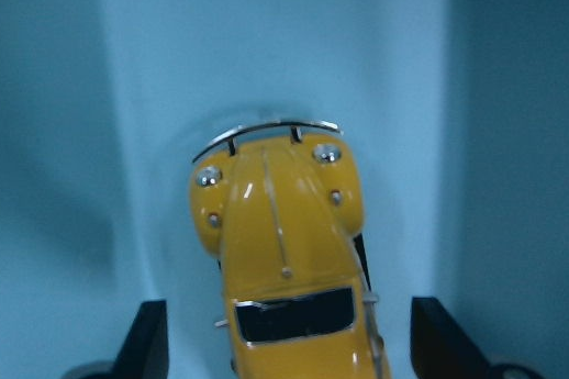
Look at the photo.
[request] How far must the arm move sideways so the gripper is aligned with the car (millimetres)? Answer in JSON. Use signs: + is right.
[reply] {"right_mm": -5}
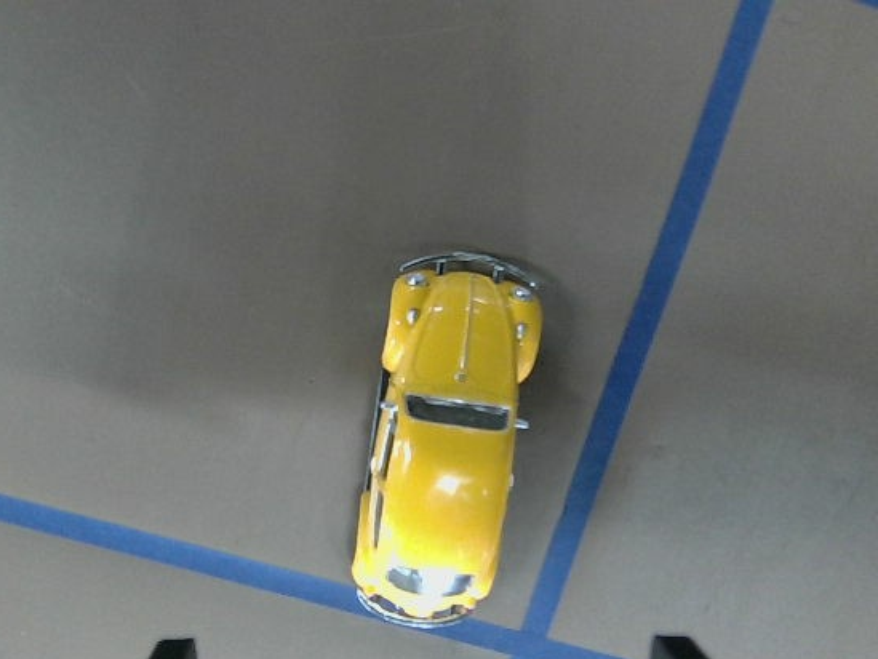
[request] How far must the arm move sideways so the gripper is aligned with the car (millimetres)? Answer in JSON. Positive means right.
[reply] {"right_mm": 15}
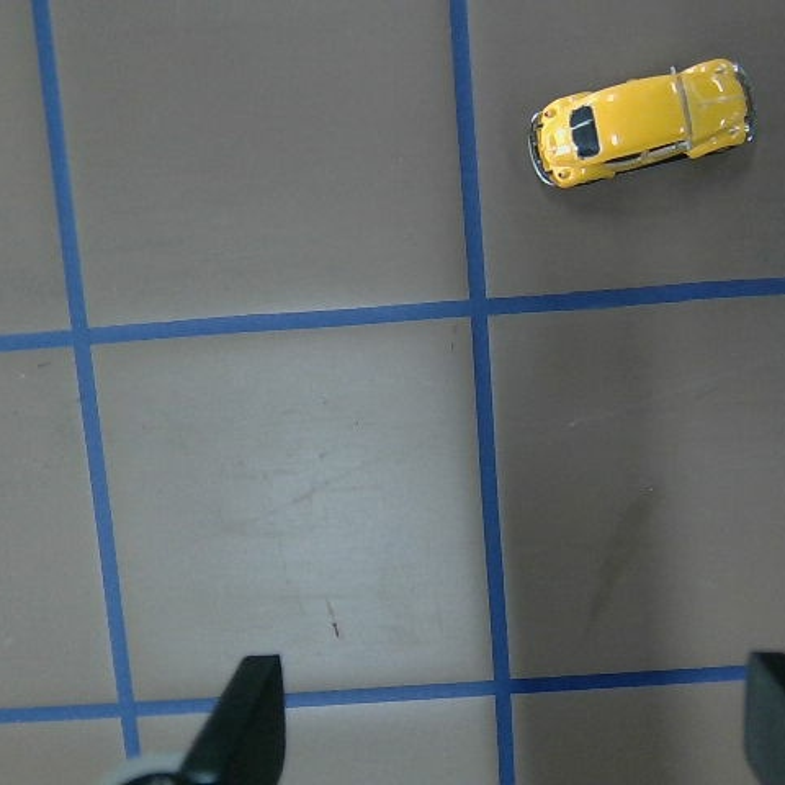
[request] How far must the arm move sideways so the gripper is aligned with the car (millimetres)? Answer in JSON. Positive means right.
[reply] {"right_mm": 112}
